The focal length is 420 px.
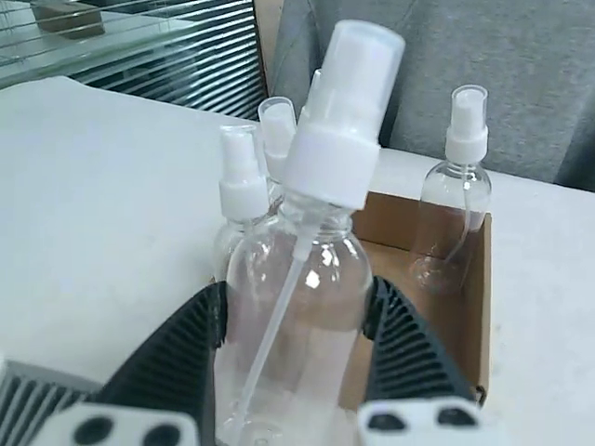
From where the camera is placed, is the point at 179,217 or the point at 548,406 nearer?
the point at 548,406

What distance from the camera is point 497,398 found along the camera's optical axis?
26.9 cm

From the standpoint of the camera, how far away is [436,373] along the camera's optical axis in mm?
89

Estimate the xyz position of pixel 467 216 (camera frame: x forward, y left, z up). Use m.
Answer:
(0.292, -0.112, 0.005)

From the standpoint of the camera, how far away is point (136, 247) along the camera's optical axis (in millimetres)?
373

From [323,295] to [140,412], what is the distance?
57mm

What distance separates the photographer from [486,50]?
1.506 feet

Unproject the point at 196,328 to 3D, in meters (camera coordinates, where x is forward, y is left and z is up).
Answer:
(0.106, 0.027, -0.027)

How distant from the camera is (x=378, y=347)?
0.101 m

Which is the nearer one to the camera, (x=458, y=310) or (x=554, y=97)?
(x=458, y=310)

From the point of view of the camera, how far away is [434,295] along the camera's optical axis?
0.333 m

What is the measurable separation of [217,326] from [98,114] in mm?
571

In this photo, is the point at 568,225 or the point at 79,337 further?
the point at 568,225

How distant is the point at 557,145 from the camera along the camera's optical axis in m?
0.477

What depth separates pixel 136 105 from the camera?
2.018 feet

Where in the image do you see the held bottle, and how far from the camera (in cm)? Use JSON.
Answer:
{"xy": [293, 280], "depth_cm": 11.5}

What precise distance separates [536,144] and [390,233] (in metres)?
0.246

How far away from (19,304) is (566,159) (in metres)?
0.560
